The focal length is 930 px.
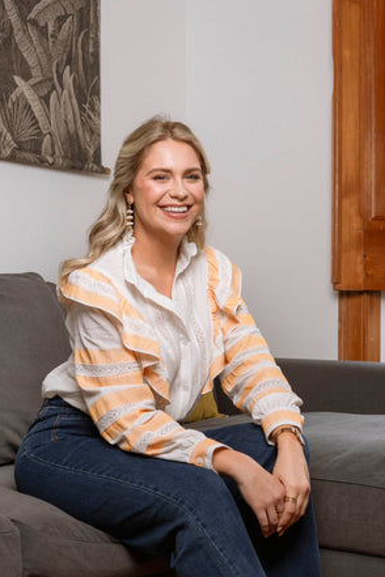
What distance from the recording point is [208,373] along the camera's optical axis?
1.96 meters

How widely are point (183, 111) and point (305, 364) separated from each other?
1323mm

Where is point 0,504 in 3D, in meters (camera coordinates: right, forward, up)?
(-0.34, 1.62, -0.39)

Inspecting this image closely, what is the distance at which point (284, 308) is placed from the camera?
3.47m

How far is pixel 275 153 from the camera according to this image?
3.51m

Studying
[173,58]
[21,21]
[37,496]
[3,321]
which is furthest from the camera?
[173,58]

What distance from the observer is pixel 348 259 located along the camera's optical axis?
10.9 ft

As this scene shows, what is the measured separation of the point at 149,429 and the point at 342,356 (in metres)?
1.78

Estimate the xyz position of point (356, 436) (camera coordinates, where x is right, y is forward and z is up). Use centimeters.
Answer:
(36, 204, -33)

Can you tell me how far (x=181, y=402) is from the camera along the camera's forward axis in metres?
1.90

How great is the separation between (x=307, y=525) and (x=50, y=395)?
578 mm

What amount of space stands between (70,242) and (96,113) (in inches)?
17.7

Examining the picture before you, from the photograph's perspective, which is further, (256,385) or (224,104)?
(224,104)

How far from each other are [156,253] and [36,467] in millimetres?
513

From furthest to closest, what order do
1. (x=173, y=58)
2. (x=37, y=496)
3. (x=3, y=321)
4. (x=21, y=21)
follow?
(x=173, y=58) → (x=21, y=21) → (x=3, y=321) → (x=37, y=496)

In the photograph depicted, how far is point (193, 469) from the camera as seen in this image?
1615 mm

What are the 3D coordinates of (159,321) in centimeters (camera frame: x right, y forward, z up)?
(-7, 186, -7)

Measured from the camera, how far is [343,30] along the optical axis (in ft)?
11.0

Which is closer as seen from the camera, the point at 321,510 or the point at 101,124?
the point at 321,510

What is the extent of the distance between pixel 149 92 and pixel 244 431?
1901 mm

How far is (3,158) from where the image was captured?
281 cm

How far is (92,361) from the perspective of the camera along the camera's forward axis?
1.75 meters
